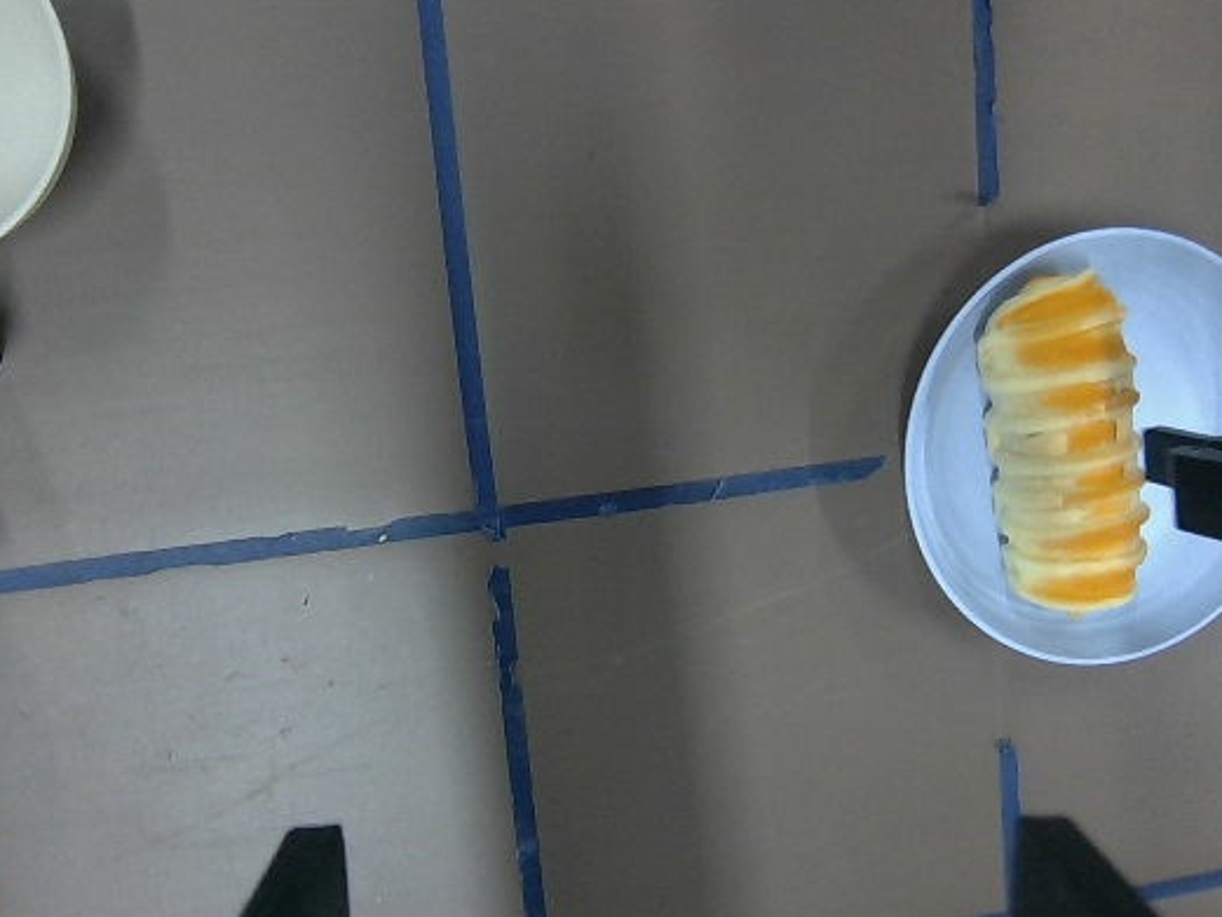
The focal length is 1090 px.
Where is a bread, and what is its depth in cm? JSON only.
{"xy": [1061, 479], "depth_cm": 47.4}
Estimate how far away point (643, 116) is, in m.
0.471
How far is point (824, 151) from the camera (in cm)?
48.4
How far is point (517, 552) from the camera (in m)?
0.489
